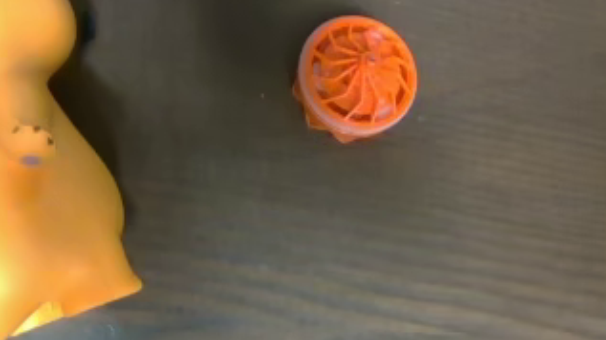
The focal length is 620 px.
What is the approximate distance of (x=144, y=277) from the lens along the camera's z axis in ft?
0.827

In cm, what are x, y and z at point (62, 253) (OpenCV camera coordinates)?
(-7.3, 2.5, 18.8)

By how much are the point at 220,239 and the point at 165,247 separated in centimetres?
2.3

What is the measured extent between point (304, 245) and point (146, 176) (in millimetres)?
73

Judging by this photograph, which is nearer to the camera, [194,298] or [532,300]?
[194,298]

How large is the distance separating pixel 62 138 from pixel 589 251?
244 millimetres

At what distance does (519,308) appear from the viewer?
0.938 ft

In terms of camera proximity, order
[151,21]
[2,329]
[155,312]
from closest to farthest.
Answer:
[2,329]
[155,312]
[151,21]

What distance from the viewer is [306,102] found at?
0.852ft

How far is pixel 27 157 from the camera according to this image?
0.183 meters

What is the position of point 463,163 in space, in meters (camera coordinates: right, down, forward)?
(0.076, -0.003, 0.293)

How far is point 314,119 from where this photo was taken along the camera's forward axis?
10.36 inches

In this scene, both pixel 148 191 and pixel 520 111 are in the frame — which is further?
pixel 520 111

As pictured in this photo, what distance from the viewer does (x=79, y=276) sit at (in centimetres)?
19.1

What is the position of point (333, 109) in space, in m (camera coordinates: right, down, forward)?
(0.013, -0.025, 0.260)

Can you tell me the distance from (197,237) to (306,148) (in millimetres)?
62

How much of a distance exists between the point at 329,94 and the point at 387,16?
2.56 inches

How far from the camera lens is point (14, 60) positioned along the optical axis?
204 millimetres

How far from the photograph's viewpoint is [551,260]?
0.294m

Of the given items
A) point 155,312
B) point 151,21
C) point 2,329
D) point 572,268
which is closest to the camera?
point 2,329

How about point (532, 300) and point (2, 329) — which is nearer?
point (2, 329)

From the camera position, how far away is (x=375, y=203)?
11.02 inches

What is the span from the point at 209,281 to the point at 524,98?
17.7 cm
